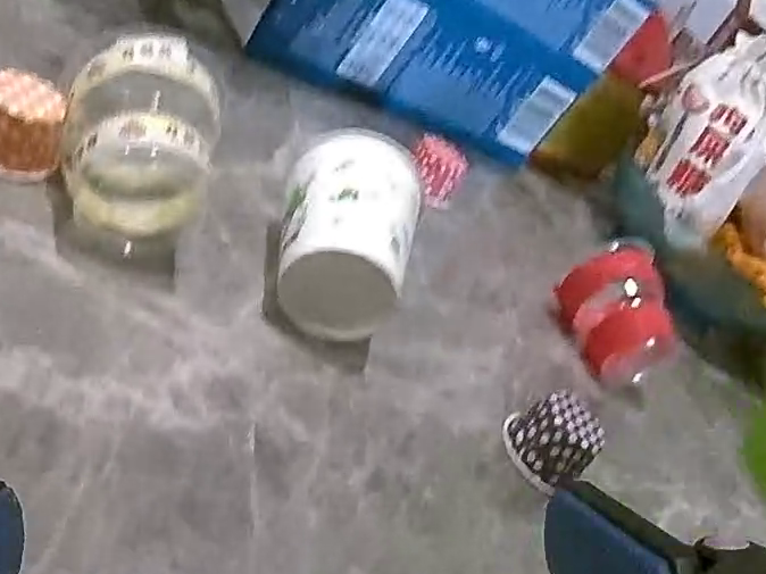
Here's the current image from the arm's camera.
Question: how long is the white paper cup at x=354, y=191
No need to be exact.
Answer: 10 centimeters.

Question: Quick check: width of the white paper cup at x=354, y=191? No need to be exact.
Answer: 6 centimeters.

Question: i need the depth for the white paper cup at x=354, y=191
No need to be exact.
Answer: 36 centimeters.

